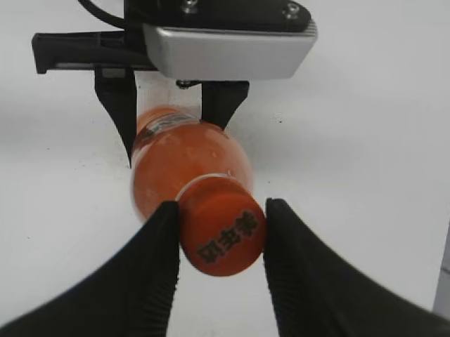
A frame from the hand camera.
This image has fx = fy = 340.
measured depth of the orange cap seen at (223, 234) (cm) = 11.1
